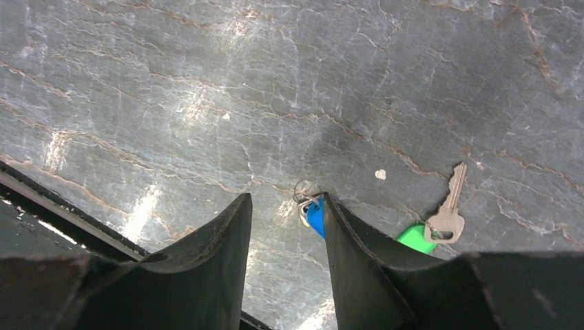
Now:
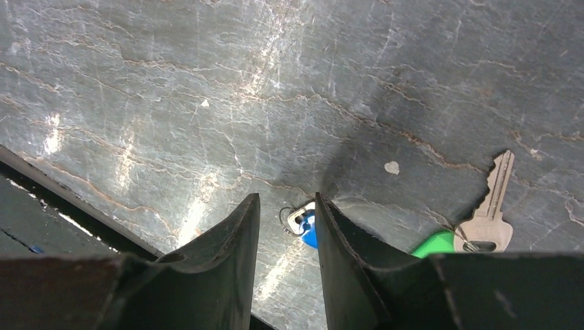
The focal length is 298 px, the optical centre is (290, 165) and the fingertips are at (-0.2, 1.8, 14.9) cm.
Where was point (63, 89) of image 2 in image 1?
[75, 95]
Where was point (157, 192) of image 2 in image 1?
[162, 196]
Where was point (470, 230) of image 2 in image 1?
[436, 223]
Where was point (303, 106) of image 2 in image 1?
[314, 123]
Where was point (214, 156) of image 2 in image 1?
[228, 163]
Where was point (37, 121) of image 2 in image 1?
[35, 124]
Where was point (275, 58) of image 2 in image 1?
[295, 84]
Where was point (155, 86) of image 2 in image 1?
[179, 98]
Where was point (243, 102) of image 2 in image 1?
[262, 117]
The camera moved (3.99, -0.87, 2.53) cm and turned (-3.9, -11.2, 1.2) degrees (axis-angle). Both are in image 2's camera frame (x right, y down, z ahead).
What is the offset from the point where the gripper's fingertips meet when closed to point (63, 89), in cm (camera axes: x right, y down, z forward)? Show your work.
Match in image 1: (75, 95)
Lens distortion: small
Without the rotation = (75, 95) rotated by (3.9, 11.2, -1.2) degrees = (149, 86)
Disparity in x = 149 - 63 = 86 px
Pixels from centre = 149 - 290 = -141 px
Depth = (focal length · move right - pixels from centre · move ahead) / disparity = (298 · 3.99 - (-141) · 2.53) / 86 = (1189.02 - (-356.73)) / 86 = 1545.75 / 86 = 18.0 cm
Right of the camera ≈ -14.0 cm
Down from the camera ≈ -4.7 cm
Offset = (right, down, depth) - fingertips = (-14.0, -4.7, 18.0) - (-0.2, 1.8, 14.9) = (-13.8, -6.5, 3.1) cm
Between the fingers? no
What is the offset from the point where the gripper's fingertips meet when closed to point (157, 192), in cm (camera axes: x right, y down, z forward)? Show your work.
Match in image 1: (162, 196)
Lens distortion: small
Without the rotation = (162, 196) rotated by (3.9, 11.2, -1.2) degrees = (227, 176)
Disparity in x = 227 - 157 = 70 px
Pixels from centre = 227 - 290 = -63 px
Depth = (focal length · move right - pixels from centre · move ahead) / disparity = (298 · 3.99 - (-63) · 2.53) / 70 = (1189.02 - (-159.39)) / 70 = 1348.41 / 70 = 19.3 cm
Right of the camera = (x - centre x) · depth / focal length = (157 - 290) · 19.3 / 298 = -8.6 cm
Down from the camera = (y - centre y) · depth / focal length = (192 - 165) · 19.3 / 298 = 1.7 cm
Offset = (right, down, depth) - fingertips = (-8.6, 1.7, 19.3) - (-0.2, 1.8, 14.9) = (-8.4, -0.1, 4.4) cm
Between the fingers? no
